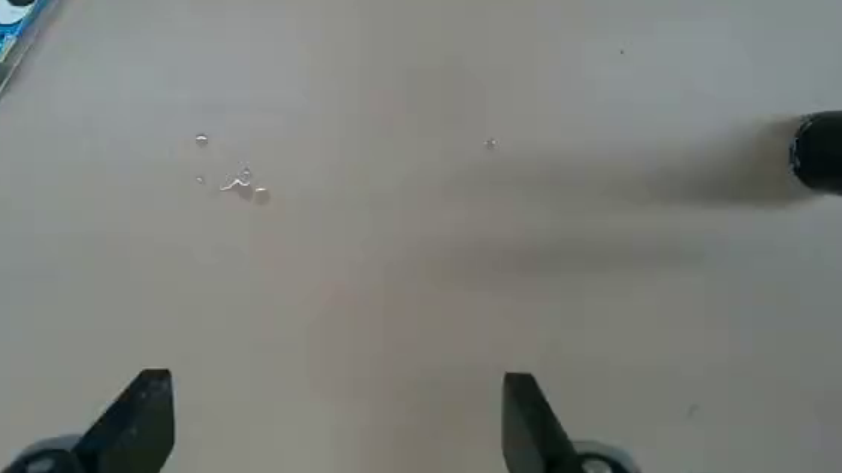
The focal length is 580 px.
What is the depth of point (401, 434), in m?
0.640
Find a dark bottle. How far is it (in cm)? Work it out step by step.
Pixel: (820, 144)
Edges: (818, 113), (818, 190)
Span in the image = 190 - 113 = 77 px
Real span ≈ 7.9 cm
Distance from the camera = focal length · real span / span in the image = 580 · 7.9 / 77 = 59.5 cm
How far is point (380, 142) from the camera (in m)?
0.599
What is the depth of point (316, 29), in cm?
58.4
